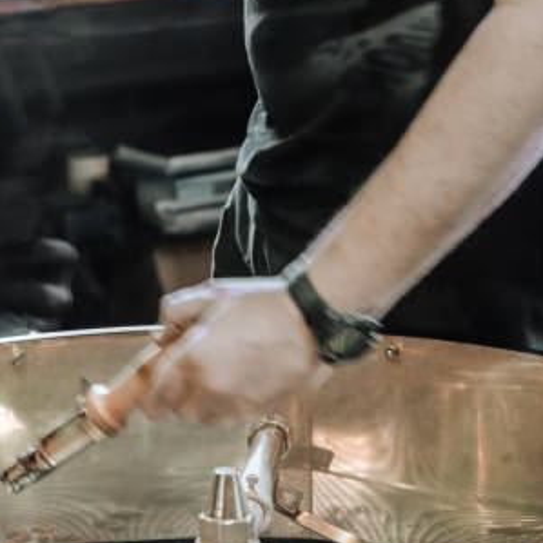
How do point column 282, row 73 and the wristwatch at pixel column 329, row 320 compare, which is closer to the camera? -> The wristwatch at pixel column 329, row 320.
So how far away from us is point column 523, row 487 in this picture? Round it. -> 1.4 meters.
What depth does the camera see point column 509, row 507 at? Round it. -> 1.4 meters.
